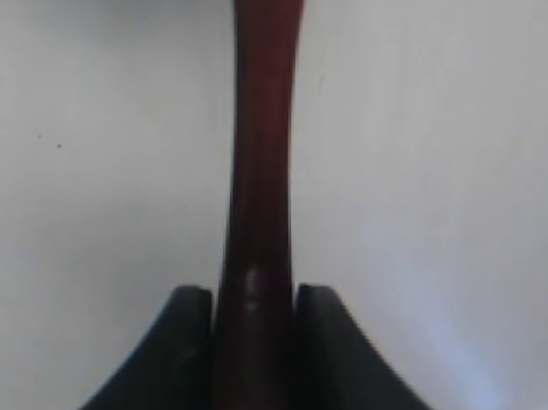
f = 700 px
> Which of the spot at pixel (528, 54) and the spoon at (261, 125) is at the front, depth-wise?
The spoon at (261, 125)
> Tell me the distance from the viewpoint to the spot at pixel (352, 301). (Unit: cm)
~36.5 centimetres
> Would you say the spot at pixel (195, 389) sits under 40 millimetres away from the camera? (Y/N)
N
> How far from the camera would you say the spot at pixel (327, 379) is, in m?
~0.088 metres
